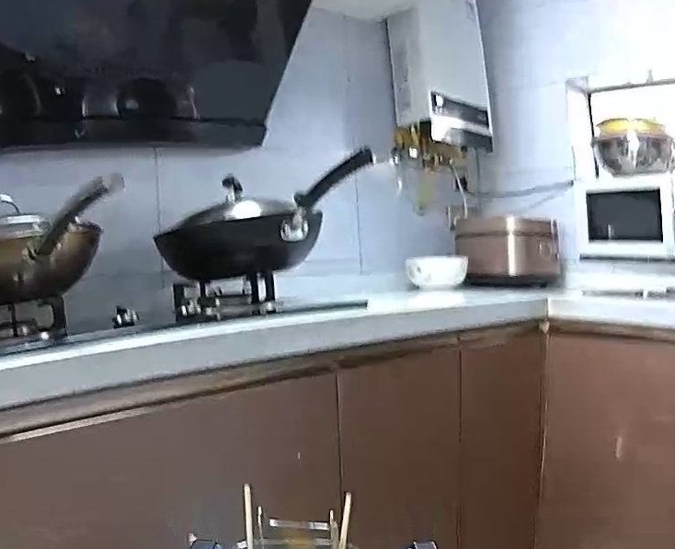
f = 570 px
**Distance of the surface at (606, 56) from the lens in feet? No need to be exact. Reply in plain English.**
Approximately 5 ft.

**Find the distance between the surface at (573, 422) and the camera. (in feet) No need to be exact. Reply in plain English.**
About 4 ft.

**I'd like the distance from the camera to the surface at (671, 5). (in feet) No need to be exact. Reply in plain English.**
I'd estimate 5 ft.

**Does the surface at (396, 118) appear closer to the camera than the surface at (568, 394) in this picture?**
Nope

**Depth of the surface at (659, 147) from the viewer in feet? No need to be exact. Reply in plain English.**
I'd say 5 ft.

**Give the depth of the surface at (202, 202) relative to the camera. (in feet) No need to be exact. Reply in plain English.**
Its depth is about 4 ft.

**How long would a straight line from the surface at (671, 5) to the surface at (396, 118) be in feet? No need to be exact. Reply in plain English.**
That's roughly 3 ft.

